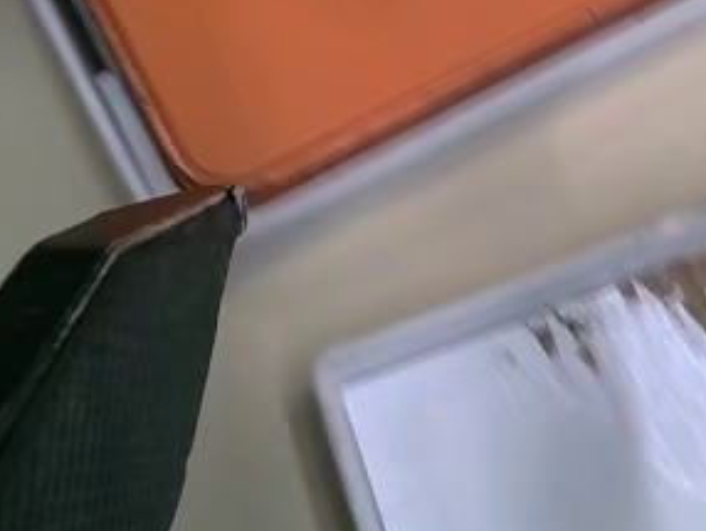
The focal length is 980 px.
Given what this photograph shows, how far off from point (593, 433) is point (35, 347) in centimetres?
12.4

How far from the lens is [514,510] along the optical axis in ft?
0.562

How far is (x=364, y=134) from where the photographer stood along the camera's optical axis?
18.1cm

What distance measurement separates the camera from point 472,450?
0.570 feet

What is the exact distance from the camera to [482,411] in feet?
0.576

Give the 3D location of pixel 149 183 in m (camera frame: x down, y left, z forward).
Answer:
(-0.015, 0.037, 0.188)

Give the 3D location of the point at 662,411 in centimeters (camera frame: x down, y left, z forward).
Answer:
(2.6, -5.4, 16.9)

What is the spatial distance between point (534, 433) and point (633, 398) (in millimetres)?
18

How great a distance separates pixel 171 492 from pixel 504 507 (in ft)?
0.314

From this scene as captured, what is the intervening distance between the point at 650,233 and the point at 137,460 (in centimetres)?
12.1

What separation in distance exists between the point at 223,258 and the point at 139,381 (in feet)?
0.080

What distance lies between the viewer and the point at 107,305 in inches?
2.89

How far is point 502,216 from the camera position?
0.604ft

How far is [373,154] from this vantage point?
18.4 cm

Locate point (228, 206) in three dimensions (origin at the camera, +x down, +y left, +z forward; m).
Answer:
(-0.006, 0.012, 0.101)

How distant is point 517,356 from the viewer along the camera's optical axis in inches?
7.01

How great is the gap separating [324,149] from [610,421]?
0.070m

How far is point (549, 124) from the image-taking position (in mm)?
187
